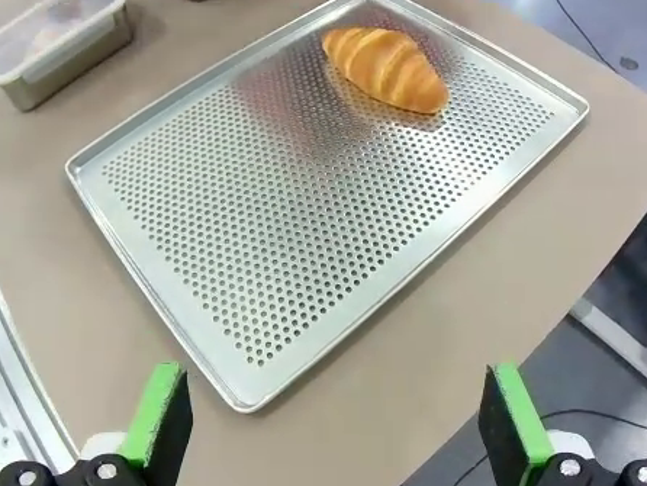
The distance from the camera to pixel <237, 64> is 52.5 cm.
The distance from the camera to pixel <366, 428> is 32.7 cm.
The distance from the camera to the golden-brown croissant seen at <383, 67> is 44.5 cm.
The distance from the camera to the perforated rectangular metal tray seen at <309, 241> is 40.4 cm.
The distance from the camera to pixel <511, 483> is 10.3 cm.
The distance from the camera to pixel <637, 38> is 183.5 cm.
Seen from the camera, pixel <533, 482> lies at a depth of 9.6 cm.
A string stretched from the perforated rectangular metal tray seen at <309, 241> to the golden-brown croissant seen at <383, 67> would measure 17.2 cm.
